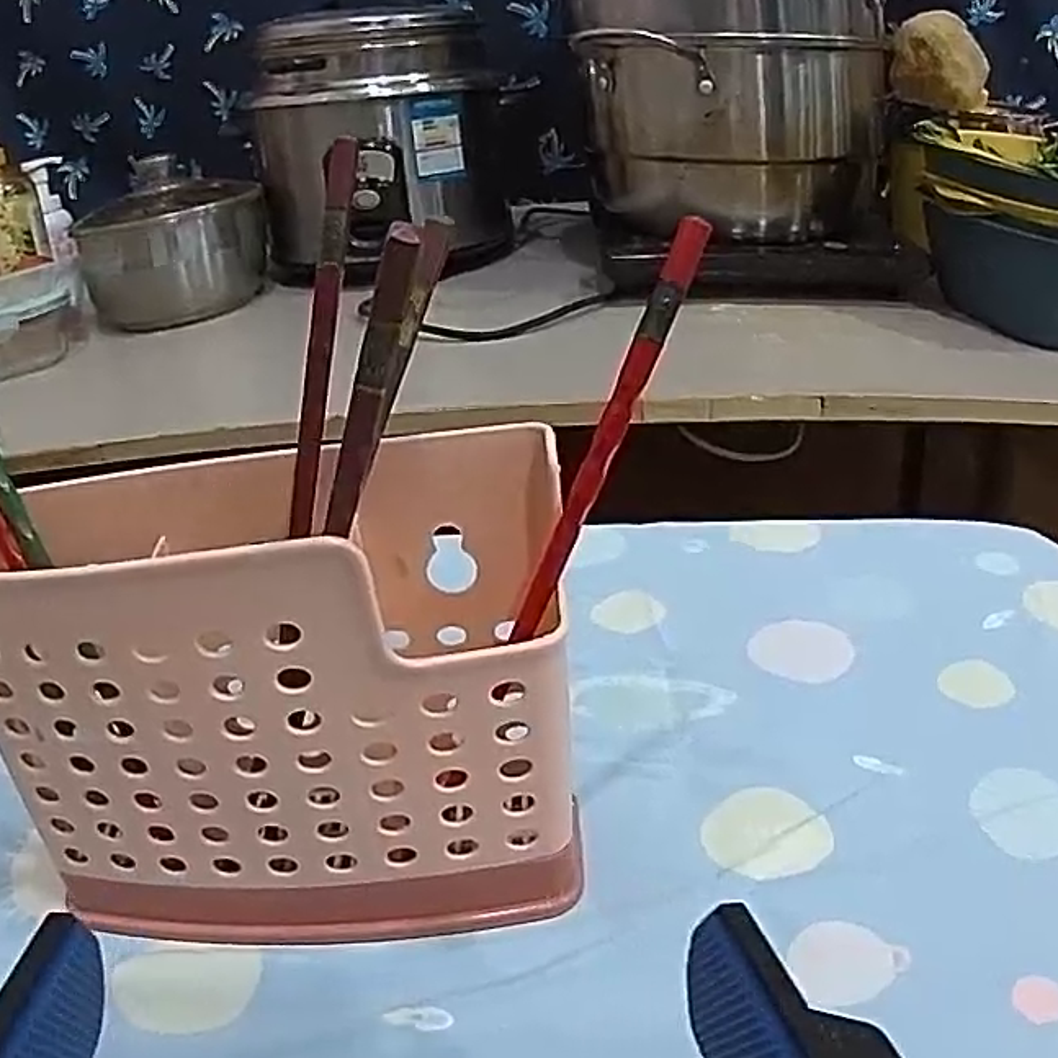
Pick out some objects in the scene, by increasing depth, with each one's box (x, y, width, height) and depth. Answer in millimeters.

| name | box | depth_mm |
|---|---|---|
| red chopstick | [509, 216, 202, 425] | 259 |
| metal pot with lid | [249, 3, 261, 268] | 778 |
| metal pot with lid | [74, 155, 194, 177] | 830 |

